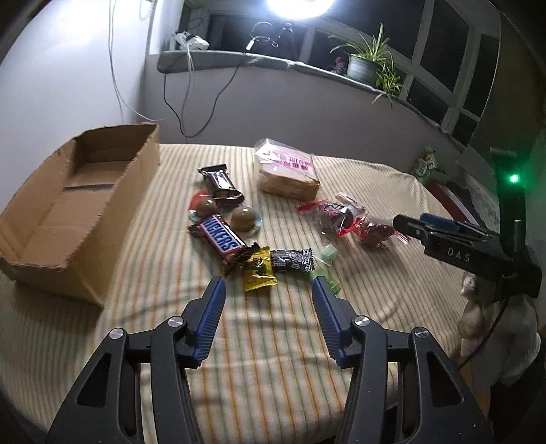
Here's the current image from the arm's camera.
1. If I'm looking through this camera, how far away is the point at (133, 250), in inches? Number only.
6.9
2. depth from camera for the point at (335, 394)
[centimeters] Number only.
11.6
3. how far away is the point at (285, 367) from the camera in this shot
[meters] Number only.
0.130
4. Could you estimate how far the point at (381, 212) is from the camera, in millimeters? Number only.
306
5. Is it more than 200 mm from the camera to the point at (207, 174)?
Yes.
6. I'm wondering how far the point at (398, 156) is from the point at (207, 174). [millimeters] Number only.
890
